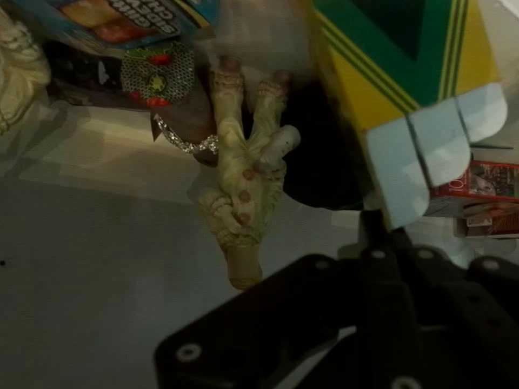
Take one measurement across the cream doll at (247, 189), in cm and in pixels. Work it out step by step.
Actual size: about 16.1 cm
Endpoints: (238, 288), (255, 104)
Size in the image = sqrt((255 - 238)^2 + (288 - 104)^2) = 185 px
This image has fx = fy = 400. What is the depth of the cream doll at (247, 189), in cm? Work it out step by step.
Depth = focal length * actual size / size in the image = 400 * 16.1 / 185 = 34.8 cm
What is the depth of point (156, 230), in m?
0.489
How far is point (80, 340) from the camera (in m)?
0.424
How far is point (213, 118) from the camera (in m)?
0.344
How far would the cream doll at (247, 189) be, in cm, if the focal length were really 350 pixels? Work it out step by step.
Depth = focal length * actual size / size in the image = 350 * 16.1 / 185 = 30.5 cm
